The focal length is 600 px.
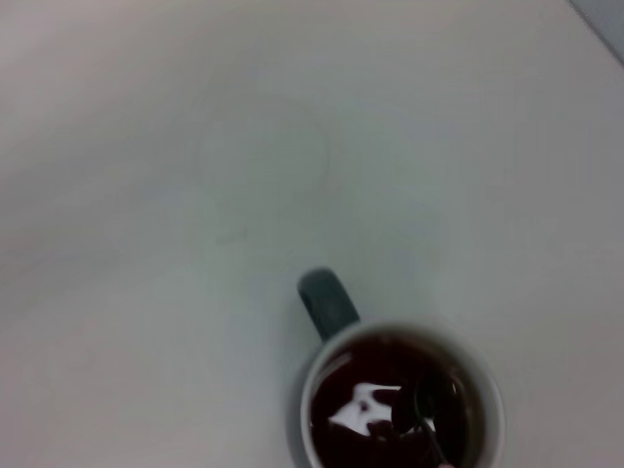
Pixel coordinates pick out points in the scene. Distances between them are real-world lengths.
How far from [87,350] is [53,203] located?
3.49 inches

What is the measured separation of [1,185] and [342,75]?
21.3cm

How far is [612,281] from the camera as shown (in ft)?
1.114

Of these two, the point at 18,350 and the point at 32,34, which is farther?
the point at 32,34

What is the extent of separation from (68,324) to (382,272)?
0.173 meters

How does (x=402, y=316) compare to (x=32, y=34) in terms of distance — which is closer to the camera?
(x=402, y=316)

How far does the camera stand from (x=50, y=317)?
13.04 inches

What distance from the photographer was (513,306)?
335mm

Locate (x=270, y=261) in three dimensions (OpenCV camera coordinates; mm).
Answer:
(-23, 15, 342)

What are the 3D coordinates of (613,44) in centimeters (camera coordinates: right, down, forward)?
(19.1, -12.0, 38.5)

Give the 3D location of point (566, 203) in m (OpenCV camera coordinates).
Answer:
(0.148, -0.018, 0.354)

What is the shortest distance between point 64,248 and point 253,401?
137 millimetres

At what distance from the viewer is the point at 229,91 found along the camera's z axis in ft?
1.242

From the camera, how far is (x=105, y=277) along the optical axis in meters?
0.339

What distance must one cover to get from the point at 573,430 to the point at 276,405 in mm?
153

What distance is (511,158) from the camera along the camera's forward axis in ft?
1.194

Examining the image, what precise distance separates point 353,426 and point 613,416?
14.1 centimetres

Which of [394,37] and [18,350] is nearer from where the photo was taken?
[18,350]

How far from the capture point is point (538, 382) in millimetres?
321

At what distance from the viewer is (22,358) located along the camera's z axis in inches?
12.76

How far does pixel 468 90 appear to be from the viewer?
379 millimetres
